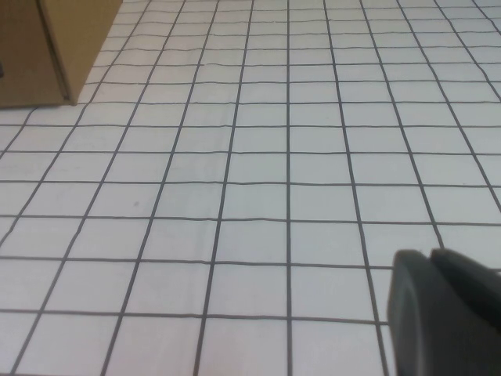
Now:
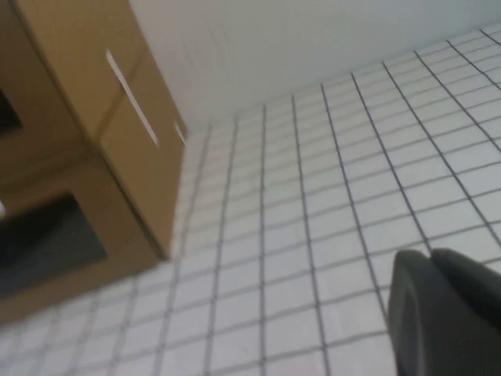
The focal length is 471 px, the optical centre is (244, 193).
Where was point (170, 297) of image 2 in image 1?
[66, 141]
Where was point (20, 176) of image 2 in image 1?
out of view
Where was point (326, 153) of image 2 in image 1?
[276, 52]
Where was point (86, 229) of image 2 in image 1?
out of view
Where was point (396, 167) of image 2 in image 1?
[341, 84]
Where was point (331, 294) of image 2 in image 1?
[241, 181]
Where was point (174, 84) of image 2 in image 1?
out of view
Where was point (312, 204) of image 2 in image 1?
[247, 95]
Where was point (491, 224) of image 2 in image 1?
[414, 158]
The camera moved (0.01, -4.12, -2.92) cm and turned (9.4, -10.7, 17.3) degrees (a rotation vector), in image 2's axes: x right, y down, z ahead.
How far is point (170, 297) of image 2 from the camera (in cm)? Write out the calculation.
Same point in image 1: (66, 141)
Lens distortion: small
Corrected for the turn = (66, 141) rotated by (-9.4, 10.7, -17.3) degrees = (164, 258)
Shift in y = 258 − 297 = -39 px
Pixels from centre = 258 − 193 = 65 px
Depth = (focal length × move down − pixels from centre × move ahead) ÷ shift = (471 × (-4.12) − 65 × (-2.92)) ÷ (-39) = (-1940.52 − (-189.8)) ÷ (-39) = -1750.72 ÷ (-39) = 44.9 cm
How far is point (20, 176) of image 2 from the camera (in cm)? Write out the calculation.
Same point in image 1: out of view, so can't triangulate
Estimated depth ≈ 44.2 cm
